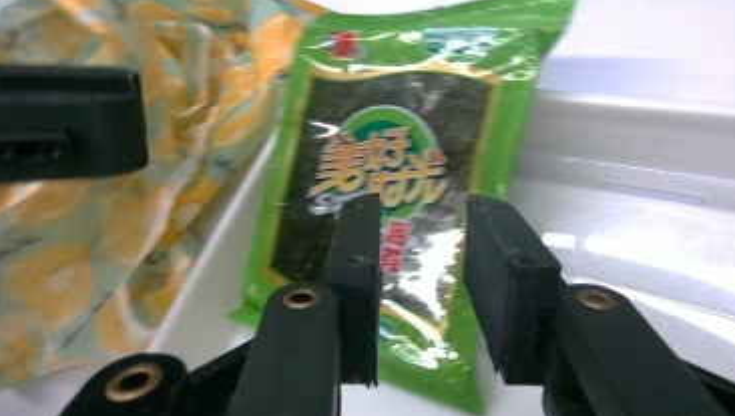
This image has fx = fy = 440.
I'd like the distance from the camera to the surface at (x=21, y=280). Use cm.
Answer: 20.9 cm
Which is the more faraway one, the surface at (x=661, y=208) or the surface at (x=237, y=250)?
Answer: the surface at (x=237, y=250)
How far from the camera would you say the surface at (x=615, y=63) is in cm?
Answer: 20.0 cm
Can you tell how far the surface at (x=422, y=234) is from the camera in cm?
Answer: 15.9 cm
What distance separates the surface at (x=661, y=208) from the surface at (x=615, y=63) in cm?
Answer: 7.9 cm
Depth of the surface at (x=719, y=165) from the viewer in cm?
Answer: 14.9 cm
